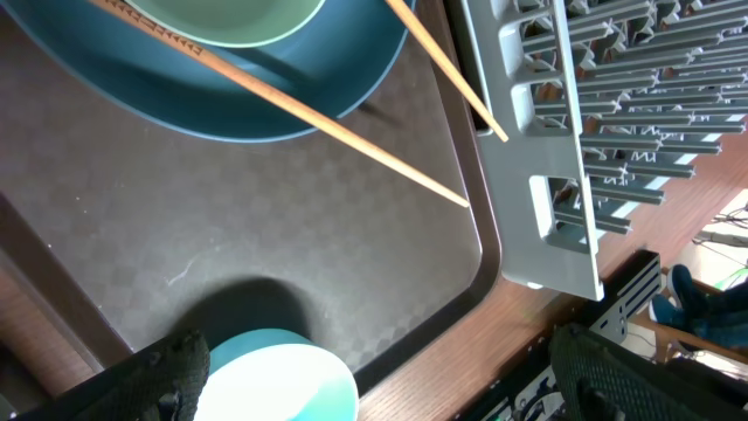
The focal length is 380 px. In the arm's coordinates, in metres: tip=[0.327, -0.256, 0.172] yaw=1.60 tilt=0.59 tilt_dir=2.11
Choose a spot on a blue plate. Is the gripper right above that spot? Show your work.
Blue plate: pixel (329, 64)
Where the gripper would land: (236, 218)
Offset right in the picture ≈ 0.055 m
Offset up in the picture ≈ 0.096 m
Picture right, in the arm's axes = (cos(yaw), sin(yaw)) = (cos(1.60), sin(1.60)) = (-0.029, 1.000)
Picture up, in the arm's axes = (-sin(yaw), cos(yaw)) = (-1.000, -0.029)
Move = offset right * picture right + offset up * picture up = 0.055 * (-0.029, 1.000) + 0.096 * (-1.000, -0.029) = (-0.098, 0.052) m
Goal = tip + move = (0.327, -0.256) + (-0.098, 0.052) = (0.229, -0.204) m
Distance to move = sqrt((-0.098)^2 + 0.052^2) = 0.111 m
Lined up (within 0.02 m)? 0.111 >= 0.02, so no
